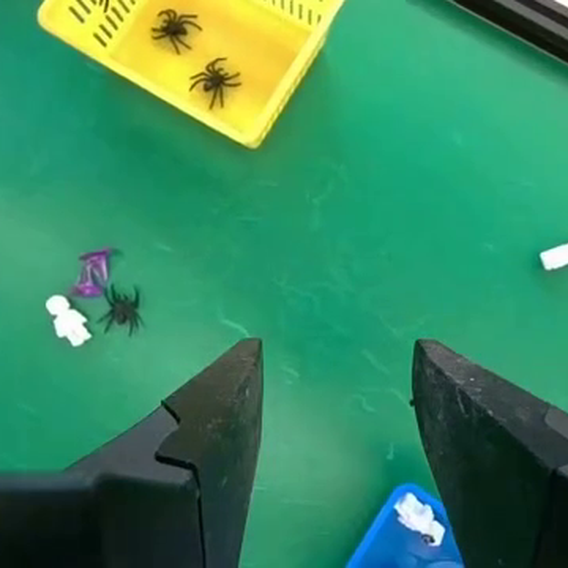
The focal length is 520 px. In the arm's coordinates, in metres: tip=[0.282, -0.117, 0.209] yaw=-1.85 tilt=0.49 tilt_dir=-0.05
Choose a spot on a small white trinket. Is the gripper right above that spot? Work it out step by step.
Small white trinket: at (71, 321)
Spot straight below the gripper: (361, 352)
Gap right in the image ≈ -0.184 m
Gap up in the image ≈ 0.019 m
Image right, in the arm's axes = (cos(yaw), sin(yaw)) = (cos(-1.85), sin(-1.85)) = (-0.276, -0.961)
Image up, in the arm's axes = (-sin(yaw), cos(yaw)) = (0.961, -0.276)
Move = gap right × image right + gap up × image up = -0.184 × (-0.276, -0.961) + 0.019 × (0.961, -0.276) = (0.069, 0.172) m
Goal = tip + move = (0.282, -0.117) + (0.069, 0.172) = (0.351, 0.055) m
Distance to move = √(0.069² + 0.172²) = 0.185 m
Lined up (within 0.02 m)? 0.185 ≥ 0.02, so no
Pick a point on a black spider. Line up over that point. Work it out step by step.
Black spider: at (215, 78)
Spot straight below the gripper: (361, 352)
Gap right in the image ≈ -0.093 m
Gap up in the image ≈ 0.179 m
Image right, in the arm's axes = (cos(yaw), sin(yaw)) = (cos(-1.85), sin(-1.85)) = (-0.276, -0.961)
Image up, in the arm's axes = (-sin(yaw), cos(yaw)) = (0.961, -0.276)
Move = gap right × image right + gap up × image up = -0.093 × (-0.276, -0.961) + 0.179 × (0.961, -0.276) = (0.198, 0.040) m
Goal = tip + move = (0.282, -0.117) + (0.198, 0.040) = (0.480, -0.077) m
Distance to move = √(0.198² + 0.040²) = 0.202 m
Already lined up (within 0.02 m)? 0.202 ≥ 0.02, so no
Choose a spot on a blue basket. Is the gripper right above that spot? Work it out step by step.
Blue basket: at (393, 546)
Spot straight below the gripper: (361, 352)
Gap right in the image ≈ 0.017 m
Gap up in the image ≈ -0.114 m
Image right, in the arm's axes = (cos(yaw), sin(yaw)) = (cos(-1.85), sin(-1.85)) = (-0.276, -0.961)
Image up, in the arm's axes = (-sin(yaw), cos(yaw)) = (0.961, -0.276)
Move = gap right × image right + gap up × image up = 0.017 × (-0.276, -0.961) + (-0.114) × (0.961, -0.276) = (-0.114, 0.015) m
Goal = tip + move = (0.282, -0.117) + (-0.114, 0.015) = (0.168, -0.102) m
Distance to move = √((-0.114)² + 0.015²) = 0.115 m
Lined up (within 0.02 m)? 0.115 ≥ 0.02, so no
